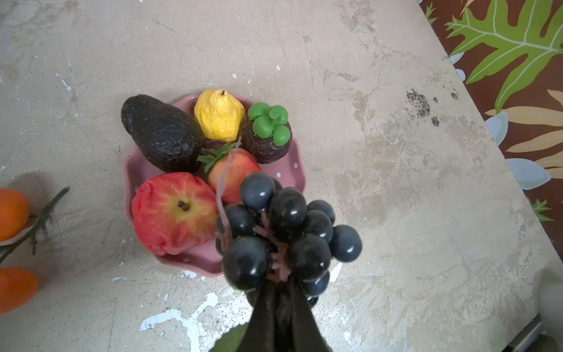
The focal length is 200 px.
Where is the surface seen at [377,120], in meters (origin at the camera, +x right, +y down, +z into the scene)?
(0.165, -0.085, 0.334)

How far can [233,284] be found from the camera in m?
0.074

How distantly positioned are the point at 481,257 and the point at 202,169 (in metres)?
0.438

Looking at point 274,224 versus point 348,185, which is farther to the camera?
point 348,185

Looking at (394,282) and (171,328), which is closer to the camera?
(171,328)

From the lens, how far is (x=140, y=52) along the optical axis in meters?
0.261

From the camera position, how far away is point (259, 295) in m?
0.077

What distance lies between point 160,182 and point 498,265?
0.496 meters

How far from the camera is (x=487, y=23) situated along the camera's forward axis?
0.430 meters

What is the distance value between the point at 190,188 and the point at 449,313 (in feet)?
1.218

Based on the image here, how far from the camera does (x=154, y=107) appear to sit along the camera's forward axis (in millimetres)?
182

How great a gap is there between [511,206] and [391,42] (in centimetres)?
36.6

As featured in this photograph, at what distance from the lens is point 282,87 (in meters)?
0.304

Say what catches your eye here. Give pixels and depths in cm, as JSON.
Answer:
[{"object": "red apple", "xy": [174, 213], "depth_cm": 15.1}]

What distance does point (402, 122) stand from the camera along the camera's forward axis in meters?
0.348

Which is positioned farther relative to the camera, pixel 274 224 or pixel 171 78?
pixel 171 78

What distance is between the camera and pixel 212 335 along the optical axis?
201 millimetres
